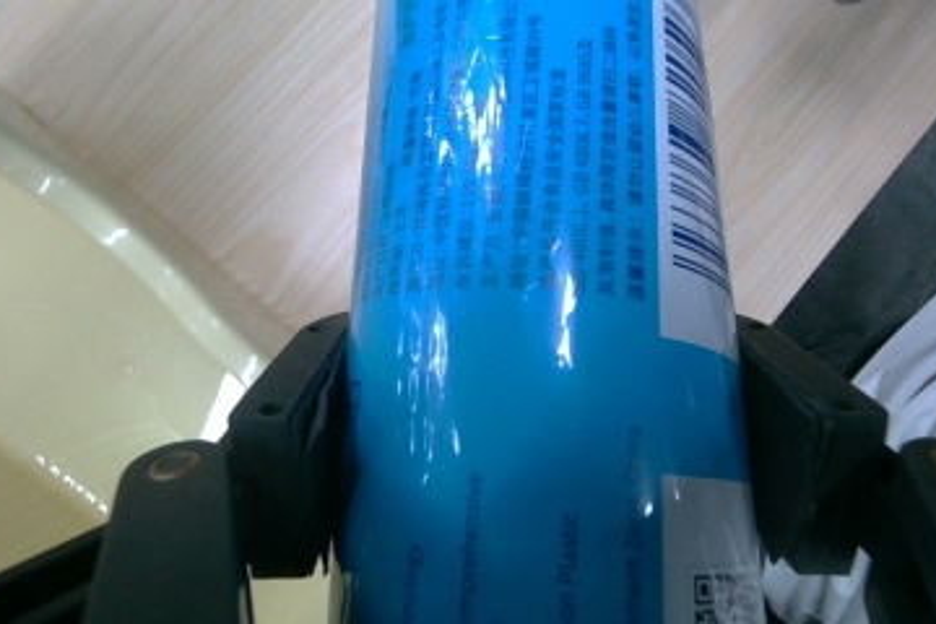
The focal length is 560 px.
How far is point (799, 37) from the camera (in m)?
0.332
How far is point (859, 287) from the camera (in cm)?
41.6
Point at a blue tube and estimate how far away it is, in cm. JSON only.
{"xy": [549, 500], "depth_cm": 6.4}
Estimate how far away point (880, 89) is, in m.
0.338
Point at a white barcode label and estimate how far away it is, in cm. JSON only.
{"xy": [695, 292], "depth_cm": 7.5}
